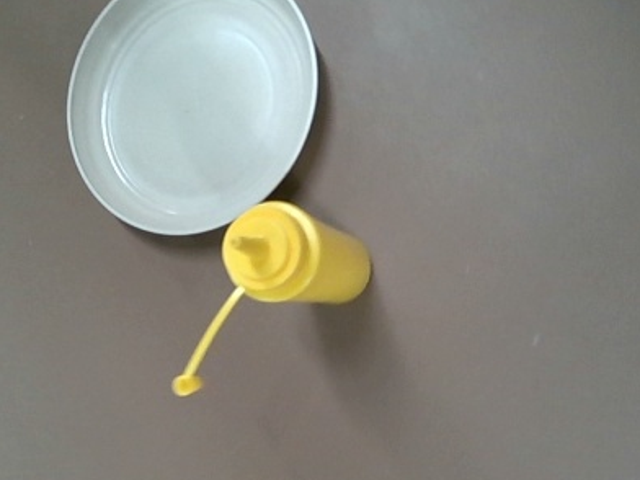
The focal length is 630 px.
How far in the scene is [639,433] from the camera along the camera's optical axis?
373mm

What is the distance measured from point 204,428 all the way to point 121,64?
282mm

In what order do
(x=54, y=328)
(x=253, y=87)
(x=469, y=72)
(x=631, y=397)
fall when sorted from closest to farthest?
(x=631, y=397)
(x=469, y=72)
(x=253, y=87)
(x=54, y=328)

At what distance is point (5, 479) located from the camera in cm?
48.8

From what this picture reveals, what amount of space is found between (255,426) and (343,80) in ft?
0.811

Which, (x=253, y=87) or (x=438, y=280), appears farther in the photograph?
(x=253, y=87)

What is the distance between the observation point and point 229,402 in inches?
17.38

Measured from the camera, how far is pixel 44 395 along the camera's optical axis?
0.485 meters

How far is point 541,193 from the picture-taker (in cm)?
40.2

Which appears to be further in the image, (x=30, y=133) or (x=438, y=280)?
(x=30, y=133)

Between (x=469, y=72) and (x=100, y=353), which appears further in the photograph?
(x=100, y=353)

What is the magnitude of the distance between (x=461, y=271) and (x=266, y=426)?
0.168m

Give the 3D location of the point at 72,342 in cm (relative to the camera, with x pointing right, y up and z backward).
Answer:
(-19.7, -8.1, -48.3)

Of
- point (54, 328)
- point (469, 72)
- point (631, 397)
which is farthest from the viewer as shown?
point (54, 328)

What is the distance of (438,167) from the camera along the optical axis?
42.0cm

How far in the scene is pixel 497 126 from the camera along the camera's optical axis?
1.356ft

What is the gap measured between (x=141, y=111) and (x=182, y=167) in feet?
0.188

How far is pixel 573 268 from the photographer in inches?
15.43

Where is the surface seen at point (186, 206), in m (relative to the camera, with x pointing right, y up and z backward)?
(-0.096, 0.024, -0.452)

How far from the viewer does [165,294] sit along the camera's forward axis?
1.524 feet

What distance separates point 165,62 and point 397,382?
28.7cm

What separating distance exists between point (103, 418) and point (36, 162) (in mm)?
218

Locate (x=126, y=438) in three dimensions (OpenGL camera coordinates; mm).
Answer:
(-147, -151, -461)
